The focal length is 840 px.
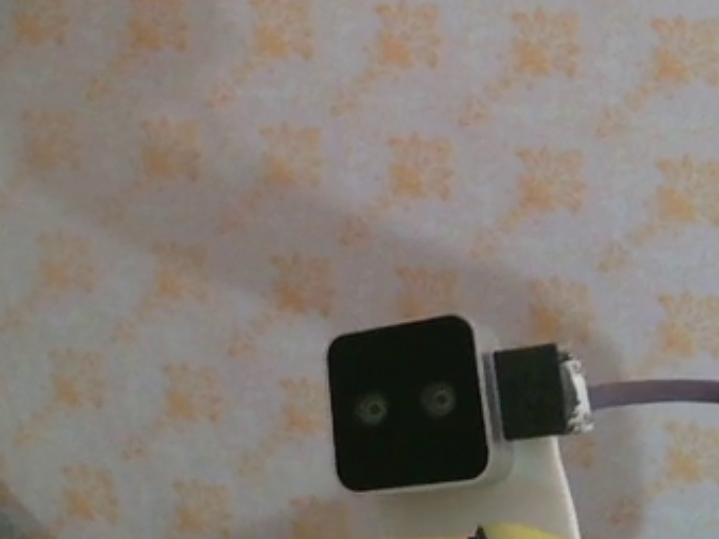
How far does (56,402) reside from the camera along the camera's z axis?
2.197ft

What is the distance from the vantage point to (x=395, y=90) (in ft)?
1.948

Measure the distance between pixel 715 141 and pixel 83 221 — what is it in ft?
1.527

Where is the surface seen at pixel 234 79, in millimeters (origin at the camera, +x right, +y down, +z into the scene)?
(-92, -139, 611)

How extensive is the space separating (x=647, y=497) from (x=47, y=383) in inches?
18.49

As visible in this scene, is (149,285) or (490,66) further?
(149,285)

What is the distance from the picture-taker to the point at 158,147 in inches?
24.69

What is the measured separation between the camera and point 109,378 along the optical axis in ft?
2.164

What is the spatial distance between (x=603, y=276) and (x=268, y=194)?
24.9 centimetres

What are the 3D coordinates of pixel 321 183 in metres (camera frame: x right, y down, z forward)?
(-0.028, -0.063, 0.612)

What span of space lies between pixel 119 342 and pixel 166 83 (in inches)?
7.99

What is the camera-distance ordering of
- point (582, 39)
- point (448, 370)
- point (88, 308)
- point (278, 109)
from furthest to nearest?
point (88, 308) → point (278, 109) → point (582, 39) → point (448, 370)

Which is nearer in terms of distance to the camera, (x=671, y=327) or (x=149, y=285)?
(x=671, y=327)

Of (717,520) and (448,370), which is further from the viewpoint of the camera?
(717,520)

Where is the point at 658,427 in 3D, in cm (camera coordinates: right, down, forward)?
(21.5, 11.3, 59.7)

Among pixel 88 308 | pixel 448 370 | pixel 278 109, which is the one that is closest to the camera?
pixel 448 370

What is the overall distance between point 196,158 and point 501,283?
0.244 m

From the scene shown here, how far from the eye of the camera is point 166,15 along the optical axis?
612mm

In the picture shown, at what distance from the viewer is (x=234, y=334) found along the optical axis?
638 millimetres

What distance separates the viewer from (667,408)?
1.948ft

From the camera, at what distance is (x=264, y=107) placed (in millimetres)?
610

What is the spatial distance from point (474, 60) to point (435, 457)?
0.430m

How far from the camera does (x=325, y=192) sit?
0.612 meters
